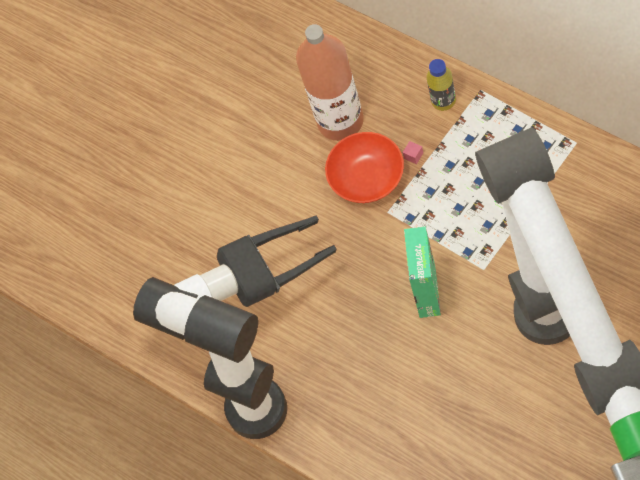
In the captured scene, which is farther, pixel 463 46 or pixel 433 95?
pixel 463 46

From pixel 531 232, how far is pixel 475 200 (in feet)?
1.573

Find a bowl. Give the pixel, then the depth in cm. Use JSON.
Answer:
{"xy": [364, 167], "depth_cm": 317.9}

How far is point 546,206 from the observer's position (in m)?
2.638

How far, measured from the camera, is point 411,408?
297.5cm

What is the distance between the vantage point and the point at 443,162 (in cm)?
316.2

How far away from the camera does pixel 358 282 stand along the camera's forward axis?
3089 millimetres

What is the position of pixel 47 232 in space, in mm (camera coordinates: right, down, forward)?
(-505, -14, 3229)

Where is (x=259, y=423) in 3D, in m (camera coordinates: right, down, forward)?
(-0.103, 0.313, 2.968)

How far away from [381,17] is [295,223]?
96.3cm

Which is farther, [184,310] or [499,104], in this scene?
[499,104]

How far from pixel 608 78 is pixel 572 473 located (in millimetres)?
925

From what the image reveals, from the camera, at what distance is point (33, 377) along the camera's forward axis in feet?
12.935

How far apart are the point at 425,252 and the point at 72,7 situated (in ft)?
3.194

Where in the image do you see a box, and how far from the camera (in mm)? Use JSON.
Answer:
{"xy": [422, 272], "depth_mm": 2891}

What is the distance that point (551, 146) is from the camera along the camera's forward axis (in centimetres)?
314.2

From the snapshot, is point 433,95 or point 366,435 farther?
point 433,95

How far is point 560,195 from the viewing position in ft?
10.167

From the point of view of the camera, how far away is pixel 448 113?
126.12 inches
